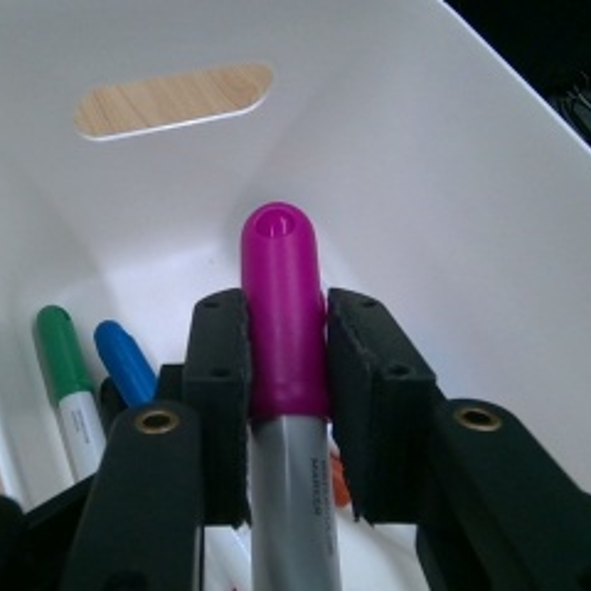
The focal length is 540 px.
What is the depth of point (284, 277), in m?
0.099
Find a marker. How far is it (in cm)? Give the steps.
Location: (70, 385)
Edges: (50, 397), (92, 384)
Size in pixels = √((92 − 50)² + (397 − 384)²) = 44 px
Real size ≈ 1.9 cm
Distance = focal length × real size ÷ size in pixels = 540 × 1.9 ÷ 44 = 23.3 cm
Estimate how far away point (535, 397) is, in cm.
20.7
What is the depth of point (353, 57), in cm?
21.7
